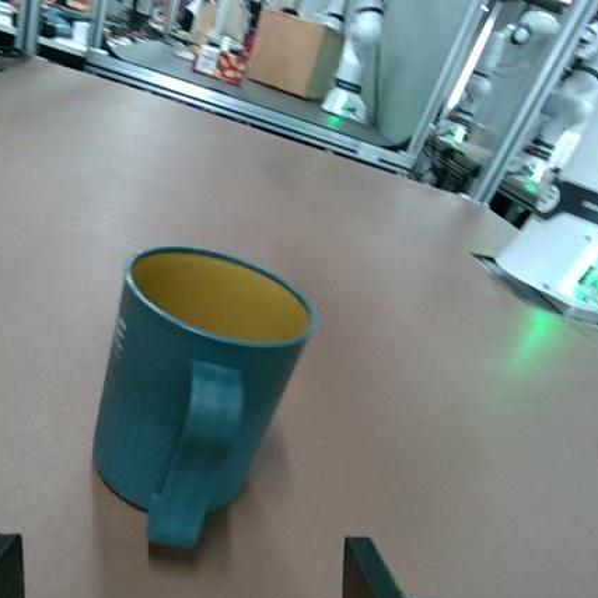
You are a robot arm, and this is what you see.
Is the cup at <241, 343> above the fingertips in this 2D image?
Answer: yes
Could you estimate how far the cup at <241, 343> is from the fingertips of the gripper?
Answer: ~6.7 cm
